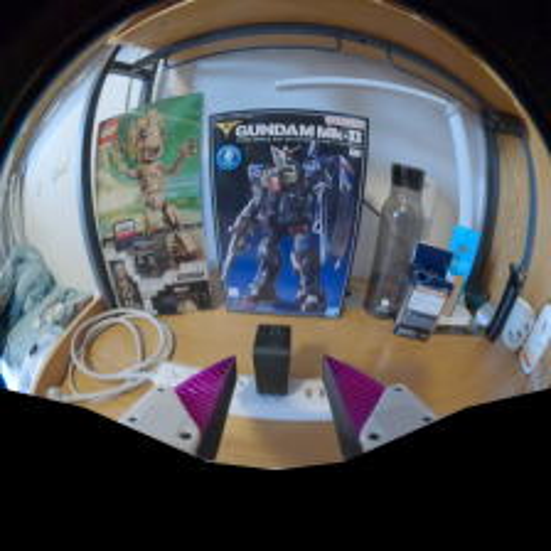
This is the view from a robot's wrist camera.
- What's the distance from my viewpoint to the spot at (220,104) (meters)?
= 0.330
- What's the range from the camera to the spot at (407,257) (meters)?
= 0.281
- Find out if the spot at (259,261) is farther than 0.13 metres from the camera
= yes
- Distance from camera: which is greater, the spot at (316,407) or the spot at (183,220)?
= spot at (183,220)
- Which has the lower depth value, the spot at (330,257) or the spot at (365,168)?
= spot at (365,168)
